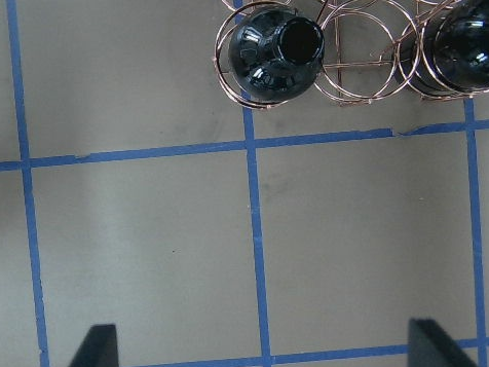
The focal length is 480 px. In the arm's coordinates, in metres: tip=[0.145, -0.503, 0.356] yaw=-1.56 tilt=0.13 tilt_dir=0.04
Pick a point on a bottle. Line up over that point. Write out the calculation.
Bottle: at (277, 43)
Going straight down, the gripper lands at: (238, 214)
Gap right in the image ≈ 0.018 m
Gap up in the image ≈ 0.120 m
Image right, in the arm's axes = (cos(yaw), sin(yaw)) = (cos(-1.56), sin(-1.56)) = (0.011, -1.000)
Image up, in the arm's axes = (-sin(yaw), cos(yaw)) = (1.000, 0.011)
Move = gap right × image right + gap up × image up = 0.018 × (0.011, -1.000) + 0.120 × (1.000, 0.011) = (0.120, -0.017) m
Target = tip + move = (0.145, -0.503) + (0.120, -0.017) = (0.265, -0.520) m
Distance to move = √(0.120² + (-0.017)²) = 0.121 m
Already lined up (within 0.02 m)? 0.121 ≥ 0.02, so no
